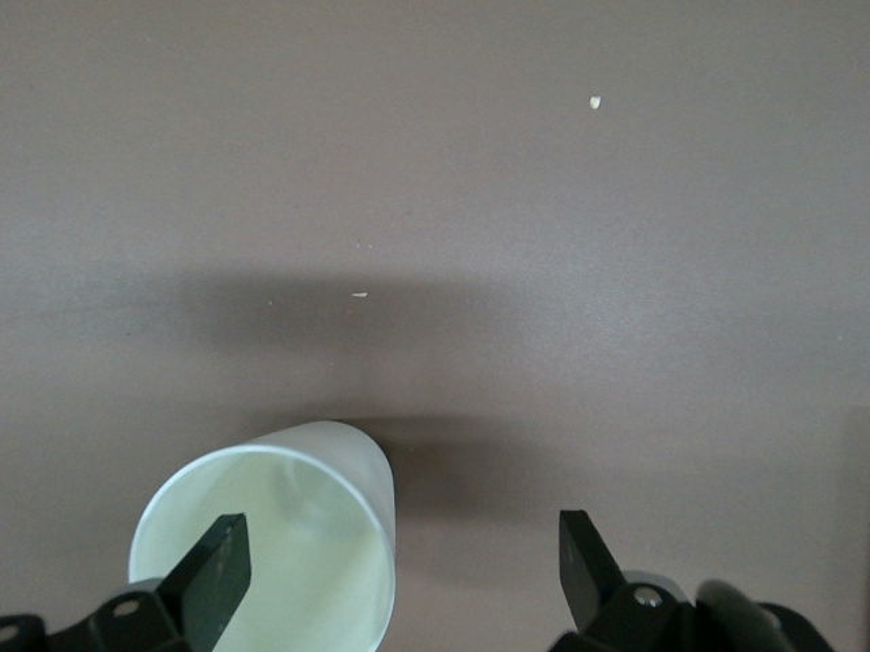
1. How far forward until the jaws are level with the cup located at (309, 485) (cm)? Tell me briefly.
Still 6.1 centimetres.
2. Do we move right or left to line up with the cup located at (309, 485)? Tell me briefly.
Left, that's it.
